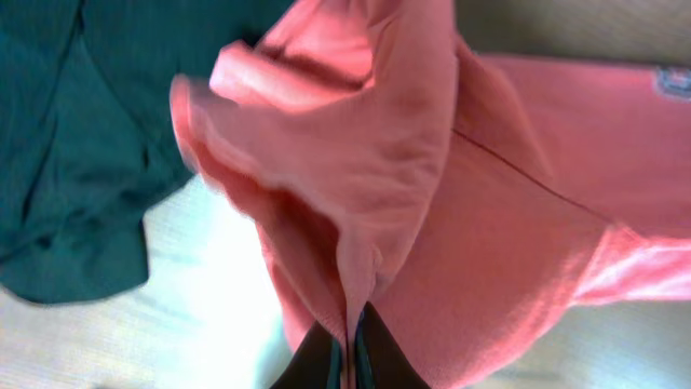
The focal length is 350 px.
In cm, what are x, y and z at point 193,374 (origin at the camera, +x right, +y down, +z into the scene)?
(-16.2, 18.8, 36.4)

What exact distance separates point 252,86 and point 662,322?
41.2cm

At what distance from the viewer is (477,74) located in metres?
0.227

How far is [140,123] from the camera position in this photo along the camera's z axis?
254 mm

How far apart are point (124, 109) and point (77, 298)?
195mm

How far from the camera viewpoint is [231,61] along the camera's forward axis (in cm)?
23.1

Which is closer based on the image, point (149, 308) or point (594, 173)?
point (594, 173)

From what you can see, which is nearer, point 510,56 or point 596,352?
point 510,56

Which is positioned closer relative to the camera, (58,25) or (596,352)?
(58,25)

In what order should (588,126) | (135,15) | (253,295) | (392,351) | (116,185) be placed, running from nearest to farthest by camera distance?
(392,351) < (135,15) < (588,126) < (116,185) < (253,295)

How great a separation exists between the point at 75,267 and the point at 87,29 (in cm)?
19.7

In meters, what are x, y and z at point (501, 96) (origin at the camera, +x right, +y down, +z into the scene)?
(0.101, -0.065, 0.231)

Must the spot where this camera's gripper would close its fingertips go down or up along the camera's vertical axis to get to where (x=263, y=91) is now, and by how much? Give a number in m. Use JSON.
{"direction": "up", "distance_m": 0.102}

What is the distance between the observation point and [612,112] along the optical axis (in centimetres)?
24.8

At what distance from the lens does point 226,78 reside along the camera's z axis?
235mm

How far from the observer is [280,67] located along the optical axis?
0.231 metres

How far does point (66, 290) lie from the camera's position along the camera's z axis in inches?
12.39

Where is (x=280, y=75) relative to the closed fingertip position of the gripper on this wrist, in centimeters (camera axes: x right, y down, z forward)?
(-4.4, -11.2, 13.4)

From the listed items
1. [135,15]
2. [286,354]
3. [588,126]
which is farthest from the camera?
[286,354]

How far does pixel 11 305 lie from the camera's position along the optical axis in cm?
33.6

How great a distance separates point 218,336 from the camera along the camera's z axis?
34.5cm

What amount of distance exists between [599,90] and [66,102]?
379mm

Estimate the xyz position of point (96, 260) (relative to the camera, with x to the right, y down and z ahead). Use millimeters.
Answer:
(-215, 56, 297)

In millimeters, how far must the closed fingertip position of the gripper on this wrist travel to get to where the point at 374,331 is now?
24

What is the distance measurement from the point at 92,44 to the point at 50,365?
33.9cm

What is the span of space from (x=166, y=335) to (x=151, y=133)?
0.678 ft

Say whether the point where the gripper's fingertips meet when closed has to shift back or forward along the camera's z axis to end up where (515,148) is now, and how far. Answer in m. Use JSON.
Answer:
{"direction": "forward", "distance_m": 0.144}
